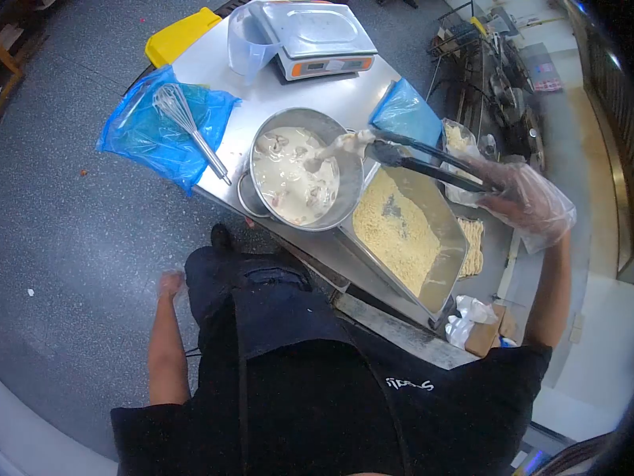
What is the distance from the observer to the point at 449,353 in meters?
0.776

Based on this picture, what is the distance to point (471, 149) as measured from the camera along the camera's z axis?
845mm

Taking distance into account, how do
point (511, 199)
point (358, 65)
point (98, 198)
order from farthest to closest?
1. point (98, 198)
2. point (358, 65)
3. point (511, 199)

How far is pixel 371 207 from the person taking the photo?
722 millimetres

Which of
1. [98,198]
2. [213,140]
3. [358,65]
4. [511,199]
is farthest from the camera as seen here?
[98,198]

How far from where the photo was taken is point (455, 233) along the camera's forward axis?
759 millimetres

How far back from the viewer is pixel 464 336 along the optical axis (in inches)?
35.70

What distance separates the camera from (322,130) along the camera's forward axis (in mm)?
532

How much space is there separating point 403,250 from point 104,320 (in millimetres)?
1474

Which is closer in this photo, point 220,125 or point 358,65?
point 220,125

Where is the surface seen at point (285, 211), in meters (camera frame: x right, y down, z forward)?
(-0.072, -0.061, 0.551)

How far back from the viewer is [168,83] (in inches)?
16.25

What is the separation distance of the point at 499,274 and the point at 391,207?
1.098 meters

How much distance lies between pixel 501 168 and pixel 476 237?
88.5 cm

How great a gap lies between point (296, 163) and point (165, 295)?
45.6 cm

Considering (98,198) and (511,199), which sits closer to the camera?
(511,199)

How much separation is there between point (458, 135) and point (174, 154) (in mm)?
1022

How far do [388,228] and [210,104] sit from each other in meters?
0.616

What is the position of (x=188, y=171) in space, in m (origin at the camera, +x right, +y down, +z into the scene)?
(-0.283, -0.152, 0.475)

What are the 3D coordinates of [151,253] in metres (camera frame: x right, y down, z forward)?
(-0.866, 0.079, 1.070)

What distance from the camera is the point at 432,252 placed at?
0.844 m

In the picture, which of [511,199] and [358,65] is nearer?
[511,199]

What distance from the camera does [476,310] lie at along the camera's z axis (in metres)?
0.864
